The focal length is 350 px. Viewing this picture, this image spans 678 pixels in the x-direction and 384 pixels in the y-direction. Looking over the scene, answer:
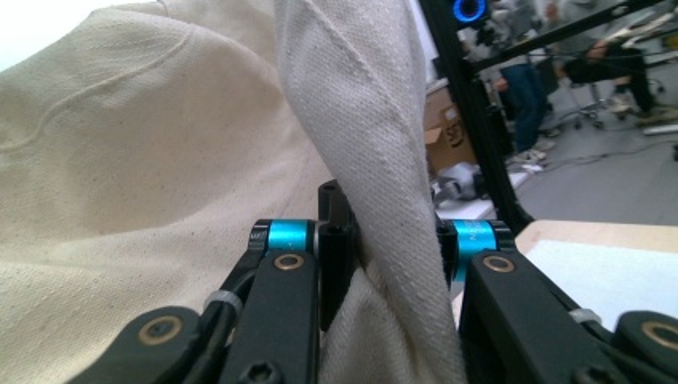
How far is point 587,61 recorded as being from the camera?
8.792 ft

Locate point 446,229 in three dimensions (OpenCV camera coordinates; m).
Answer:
(0.028, 0.010, 0.090)

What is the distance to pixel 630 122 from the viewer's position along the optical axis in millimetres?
2698

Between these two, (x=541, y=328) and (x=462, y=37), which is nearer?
(x=541, y=328)

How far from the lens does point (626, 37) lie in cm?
220.1

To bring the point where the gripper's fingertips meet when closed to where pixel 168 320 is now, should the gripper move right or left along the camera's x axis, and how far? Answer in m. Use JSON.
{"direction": "left", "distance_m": 0.038}

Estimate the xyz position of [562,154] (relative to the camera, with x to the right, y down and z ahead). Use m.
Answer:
(1.763, -0.298, 2.730)

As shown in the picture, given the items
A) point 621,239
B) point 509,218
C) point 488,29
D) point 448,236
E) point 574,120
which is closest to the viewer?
point 448,236

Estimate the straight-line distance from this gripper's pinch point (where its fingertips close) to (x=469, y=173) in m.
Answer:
2.644

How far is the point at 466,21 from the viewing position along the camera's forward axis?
1218 mm

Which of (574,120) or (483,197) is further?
(574,120)

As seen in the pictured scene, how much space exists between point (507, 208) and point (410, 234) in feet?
5.512

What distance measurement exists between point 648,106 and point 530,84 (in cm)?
84.6

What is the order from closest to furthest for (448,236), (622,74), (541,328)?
1. (541,328)
2. (448,236)
3. (622,74)

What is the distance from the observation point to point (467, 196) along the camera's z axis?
2540 millimetres

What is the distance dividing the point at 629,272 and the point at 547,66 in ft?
11.431

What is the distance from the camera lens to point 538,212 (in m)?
2.089

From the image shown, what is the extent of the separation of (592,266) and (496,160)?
980 mm

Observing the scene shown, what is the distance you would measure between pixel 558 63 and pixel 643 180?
1.587 meters

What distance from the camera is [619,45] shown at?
2415 mm

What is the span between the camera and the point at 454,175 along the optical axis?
2633 millimetres

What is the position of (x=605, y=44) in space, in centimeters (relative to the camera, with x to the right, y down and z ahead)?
(192.6, -107.2, 249.3)

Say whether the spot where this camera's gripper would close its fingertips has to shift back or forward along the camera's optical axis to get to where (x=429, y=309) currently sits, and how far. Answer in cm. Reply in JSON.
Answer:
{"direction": "back", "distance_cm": 3.9}

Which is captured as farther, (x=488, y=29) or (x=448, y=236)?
(x=488, y=29)

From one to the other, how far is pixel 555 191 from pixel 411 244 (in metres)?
2.561

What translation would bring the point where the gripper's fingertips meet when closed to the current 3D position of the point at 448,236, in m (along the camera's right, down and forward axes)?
(0.018, 0.004, -0.025)

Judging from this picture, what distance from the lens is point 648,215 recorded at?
163.7 cm
